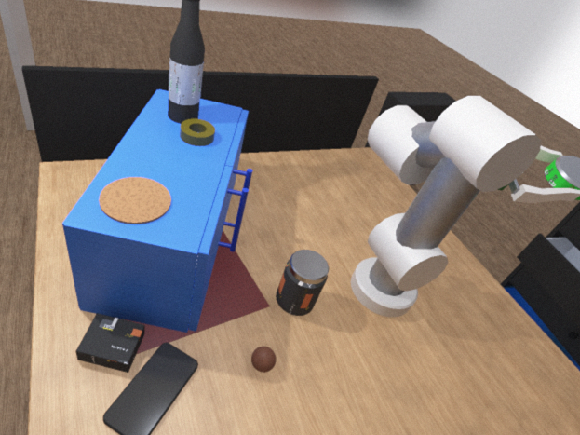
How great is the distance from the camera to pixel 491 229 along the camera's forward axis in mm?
2674

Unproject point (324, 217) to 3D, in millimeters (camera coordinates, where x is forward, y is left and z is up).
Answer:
(970, -80, 0)

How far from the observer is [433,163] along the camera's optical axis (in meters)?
0.661

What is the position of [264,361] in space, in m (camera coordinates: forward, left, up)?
(0.620, 0.040, -0.224)

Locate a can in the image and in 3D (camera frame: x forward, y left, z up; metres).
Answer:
[573,175], at (0.766, -0.502, 0.075)

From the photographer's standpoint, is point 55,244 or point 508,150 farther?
point 55,244

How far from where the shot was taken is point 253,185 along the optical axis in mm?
994

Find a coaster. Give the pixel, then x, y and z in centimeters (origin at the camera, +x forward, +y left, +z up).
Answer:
[135, 200], at (56.8, 22.7, 2.5)

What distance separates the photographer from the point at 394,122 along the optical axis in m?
0.708

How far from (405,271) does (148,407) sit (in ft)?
1.502

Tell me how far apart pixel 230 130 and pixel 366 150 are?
1.943 feet

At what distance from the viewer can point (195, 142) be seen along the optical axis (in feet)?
2.318

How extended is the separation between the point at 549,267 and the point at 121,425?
1.576m

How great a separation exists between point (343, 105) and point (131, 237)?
913 millimetres

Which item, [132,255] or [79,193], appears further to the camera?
[79,193]

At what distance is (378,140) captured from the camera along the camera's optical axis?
72.6 cm

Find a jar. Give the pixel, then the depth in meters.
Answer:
[302,282], 0.680 meters

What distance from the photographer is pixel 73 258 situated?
0.551 meters

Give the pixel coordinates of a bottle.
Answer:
[186, 63]

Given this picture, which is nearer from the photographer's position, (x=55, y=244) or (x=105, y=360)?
(x=105, y=360)

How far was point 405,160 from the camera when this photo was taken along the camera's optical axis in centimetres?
67.5
